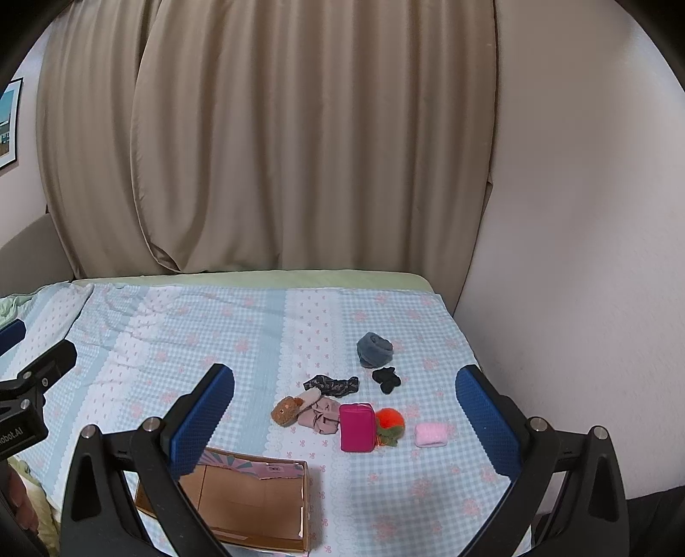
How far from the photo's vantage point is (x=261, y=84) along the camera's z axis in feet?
2.07

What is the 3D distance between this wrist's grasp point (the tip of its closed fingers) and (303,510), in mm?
336

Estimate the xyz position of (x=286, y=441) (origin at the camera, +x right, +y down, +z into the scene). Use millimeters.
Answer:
(-111, 291, 448)

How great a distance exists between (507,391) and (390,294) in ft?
1.60

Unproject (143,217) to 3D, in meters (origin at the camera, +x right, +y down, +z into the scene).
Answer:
(-0.786, -0.297, 0.780)

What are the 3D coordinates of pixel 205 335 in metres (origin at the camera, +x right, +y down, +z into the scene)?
(-0.380, 0.118, 0.650)

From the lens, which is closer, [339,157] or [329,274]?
[339,157]

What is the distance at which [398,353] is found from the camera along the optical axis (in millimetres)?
645

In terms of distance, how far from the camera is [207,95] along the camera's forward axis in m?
0.61

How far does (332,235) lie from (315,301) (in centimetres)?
28.7

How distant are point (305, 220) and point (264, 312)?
370 millimetres

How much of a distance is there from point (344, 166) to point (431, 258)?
462 millimetres

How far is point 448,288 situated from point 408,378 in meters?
0.52

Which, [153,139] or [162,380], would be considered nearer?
[162,380]

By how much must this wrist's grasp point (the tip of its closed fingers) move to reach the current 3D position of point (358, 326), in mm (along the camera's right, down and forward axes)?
(42, 56, 587)

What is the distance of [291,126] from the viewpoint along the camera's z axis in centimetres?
71.3

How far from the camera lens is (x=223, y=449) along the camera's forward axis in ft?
1.35

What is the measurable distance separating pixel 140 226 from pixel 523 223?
4.352 ft

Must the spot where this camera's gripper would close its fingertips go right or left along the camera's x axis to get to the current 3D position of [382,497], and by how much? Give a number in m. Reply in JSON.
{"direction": "right", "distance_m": 0.070}

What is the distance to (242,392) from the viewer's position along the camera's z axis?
527mm

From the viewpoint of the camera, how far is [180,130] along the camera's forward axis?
2.131 feet

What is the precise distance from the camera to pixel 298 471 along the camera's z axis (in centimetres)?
36.0

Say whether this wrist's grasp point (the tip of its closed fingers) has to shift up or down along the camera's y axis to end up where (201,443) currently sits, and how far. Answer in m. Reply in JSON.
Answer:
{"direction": "down", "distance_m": 0.018}

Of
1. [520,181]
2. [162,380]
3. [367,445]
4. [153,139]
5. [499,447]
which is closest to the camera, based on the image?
[499,447]

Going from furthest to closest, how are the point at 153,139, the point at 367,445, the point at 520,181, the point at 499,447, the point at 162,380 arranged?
the point at 153,139, the point at 520,181, the point at 162,380, the point at 367,445, the point at 499,447

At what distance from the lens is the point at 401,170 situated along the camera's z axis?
82.0 centimetres
